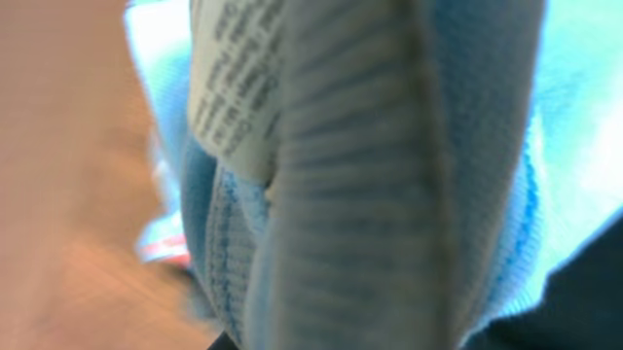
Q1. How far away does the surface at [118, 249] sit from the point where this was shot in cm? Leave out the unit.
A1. 31.3

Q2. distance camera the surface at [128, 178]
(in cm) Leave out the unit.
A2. 31.8

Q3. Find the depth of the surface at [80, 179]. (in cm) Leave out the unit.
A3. 33.2

